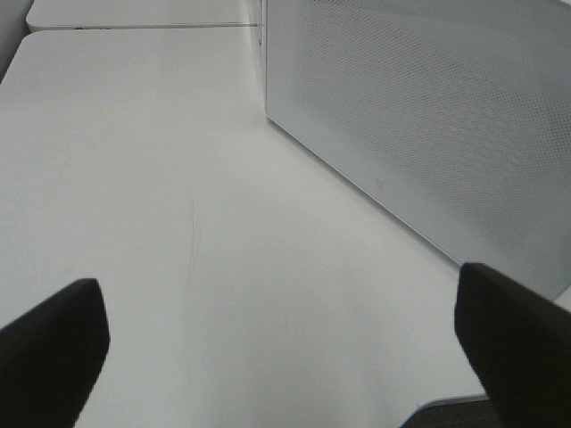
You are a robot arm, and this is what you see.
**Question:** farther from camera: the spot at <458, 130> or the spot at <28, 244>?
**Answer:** That would be the spot at <28, 244>.

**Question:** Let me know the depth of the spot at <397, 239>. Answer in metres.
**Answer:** Close to 0.430 metres.

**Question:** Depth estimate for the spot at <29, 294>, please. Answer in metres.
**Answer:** 0.377 metres from the camera.

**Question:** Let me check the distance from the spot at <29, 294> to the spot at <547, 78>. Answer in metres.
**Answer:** Approximately 0.417 metres.

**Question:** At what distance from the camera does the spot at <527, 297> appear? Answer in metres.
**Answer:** The camera is 0.097 metres from the spot at <527, 297>.

